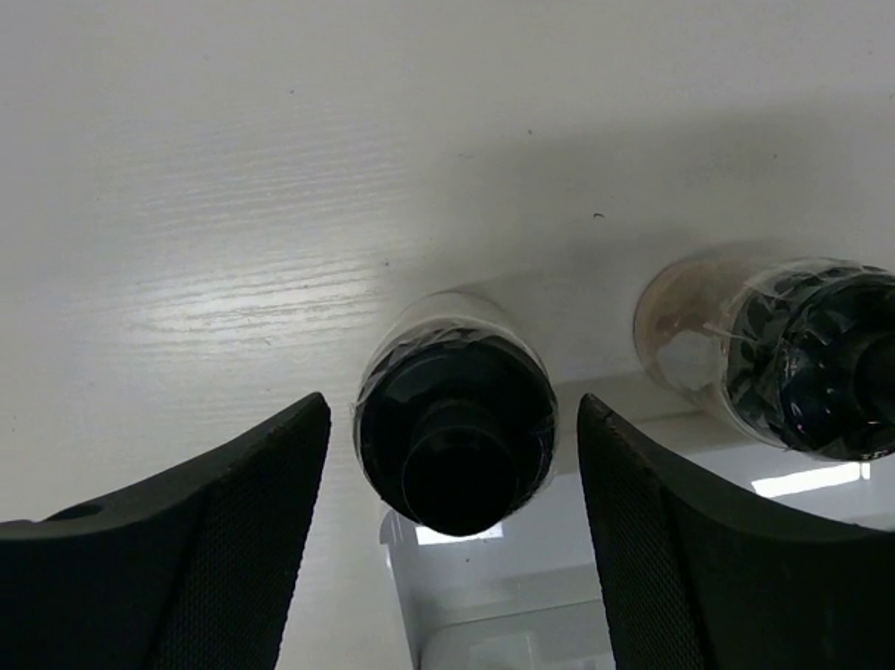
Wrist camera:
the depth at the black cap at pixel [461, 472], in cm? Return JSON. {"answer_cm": 12.5}
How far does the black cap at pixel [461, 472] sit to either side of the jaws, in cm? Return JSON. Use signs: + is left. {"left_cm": -0.4}
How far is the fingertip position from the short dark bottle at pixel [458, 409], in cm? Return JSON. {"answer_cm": 1.4}
